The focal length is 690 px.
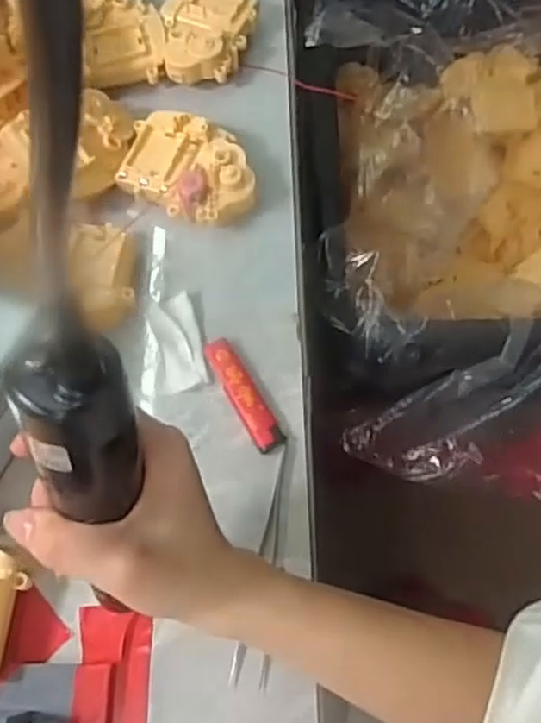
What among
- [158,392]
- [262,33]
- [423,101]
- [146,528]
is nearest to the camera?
[146,528]

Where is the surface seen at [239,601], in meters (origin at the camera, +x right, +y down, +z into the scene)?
(-0.013, 0.100, 0.302)

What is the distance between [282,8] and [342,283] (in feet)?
0.818

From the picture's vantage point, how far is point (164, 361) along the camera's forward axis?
0.448 meters

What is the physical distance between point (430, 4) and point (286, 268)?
0.358 metres

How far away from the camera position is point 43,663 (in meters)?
0.385

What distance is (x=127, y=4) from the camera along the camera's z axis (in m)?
0.537

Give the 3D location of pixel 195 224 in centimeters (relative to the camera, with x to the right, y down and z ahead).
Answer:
(-5.3, -9.7, 47.9)

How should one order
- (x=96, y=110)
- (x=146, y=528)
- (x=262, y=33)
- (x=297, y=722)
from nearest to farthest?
(x=146, y=528)
(x=297, y=722)
(x=96, y=110)
(x=262, y=33)

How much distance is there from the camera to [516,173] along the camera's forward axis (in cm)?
75.5

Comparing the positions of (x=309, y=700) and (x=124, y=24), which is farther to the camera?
(x=124, y=24)

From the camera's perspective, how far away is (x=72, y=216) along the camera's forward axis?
482 mm

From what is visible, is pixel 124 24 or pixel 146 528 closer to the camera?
pixel 146 528

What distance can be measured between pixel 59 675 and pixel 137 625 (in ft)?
0.154

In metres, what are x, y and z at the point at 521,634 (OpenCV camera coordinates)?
(0.118, 0.127, 0.343)

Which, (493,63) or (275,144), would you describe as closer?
(275,144)

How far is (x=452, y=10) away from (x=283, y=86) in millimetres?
235

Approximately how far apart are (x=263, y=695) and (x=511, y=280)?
0.473 metres

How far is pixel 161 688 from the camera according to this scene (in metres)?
0.386

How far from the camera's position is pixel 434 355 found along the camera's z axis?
1.779 ft

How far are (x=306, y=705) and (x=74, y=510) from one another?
199mm

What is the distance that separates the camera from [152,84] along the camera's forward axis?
0.530 meters

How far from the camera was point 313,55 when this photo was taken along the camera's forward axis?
655 millimetres
